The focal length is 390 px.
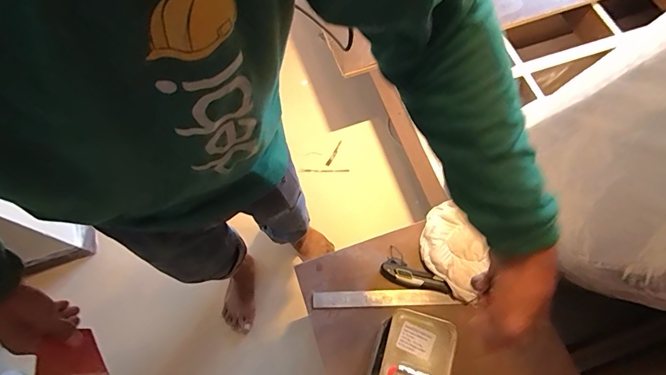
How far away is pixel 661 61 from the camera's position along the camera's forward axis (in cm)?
39.3

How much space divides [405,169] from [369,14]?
1166 millimetres

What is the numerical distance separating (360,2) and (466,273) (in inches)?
23.63

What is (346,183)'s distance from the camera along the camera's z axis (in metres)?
1.395

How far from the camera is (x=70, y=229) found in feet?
3.877

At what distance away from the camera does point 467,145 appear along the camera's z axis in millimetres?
340

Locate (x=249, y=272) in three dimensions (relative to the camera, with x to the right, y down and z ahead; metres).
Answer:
(-0.262, 0.267, 1.221)

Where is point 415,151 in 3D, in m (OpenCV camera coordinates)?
(0.247, -0.107, 1.165)

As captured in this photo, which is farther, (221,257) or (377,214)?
(377,214)

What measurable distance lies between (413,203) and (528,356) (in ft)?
2.328

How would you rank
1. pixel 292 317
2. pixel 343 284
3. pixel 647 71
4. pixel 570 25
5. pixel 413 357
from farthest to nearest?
pixel 570 25
pixel 292 317
pixel 343 284
pixel 413 357
pixel 647 71

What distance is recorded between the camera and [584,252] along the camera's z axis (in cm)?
53.3

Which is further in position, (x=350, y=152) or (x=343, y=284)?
(x=350, y=152)

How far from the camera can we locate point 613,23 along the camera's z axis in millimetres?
1256

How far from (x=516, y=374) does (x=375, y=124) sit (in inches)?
38.51

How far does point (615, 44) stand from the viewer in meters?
1.246

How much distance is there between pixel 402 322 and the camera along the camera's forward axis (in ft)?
1.733

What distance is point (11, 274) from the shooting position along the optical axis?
0.465 m

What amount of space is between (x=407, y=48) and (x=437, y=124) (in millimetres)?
73

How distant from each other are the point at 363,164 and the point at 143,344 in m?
1.042

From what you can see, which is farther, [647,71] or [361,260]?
[361,260]

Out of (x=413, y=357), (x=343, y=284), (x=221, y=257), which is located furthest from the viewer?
(x=221, y=257)

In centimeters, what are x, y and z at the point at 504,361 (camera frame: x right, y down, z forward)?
(31.3, 31.7, 70.7)
